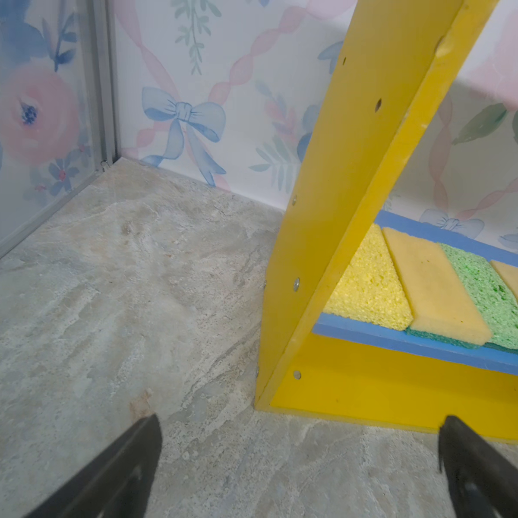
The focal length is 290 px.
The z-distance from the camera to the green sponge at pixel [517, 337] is 0.249 m.
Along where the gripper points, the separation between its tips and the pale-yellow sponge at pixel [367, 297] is 0.127 m.
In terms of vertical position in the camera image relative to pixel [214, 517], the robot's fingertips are further up.
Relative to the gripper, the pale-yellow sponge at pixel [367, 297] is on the right.
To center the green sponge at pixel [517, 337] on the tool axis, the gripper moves 0.191 m to the right and 0.075 m down.
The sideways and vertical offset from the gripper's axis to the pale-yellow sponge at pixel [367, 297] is 0.055 m to the right and 0.032 m down.
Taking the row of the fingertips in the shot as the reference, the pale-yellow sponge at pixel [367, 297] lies above it.
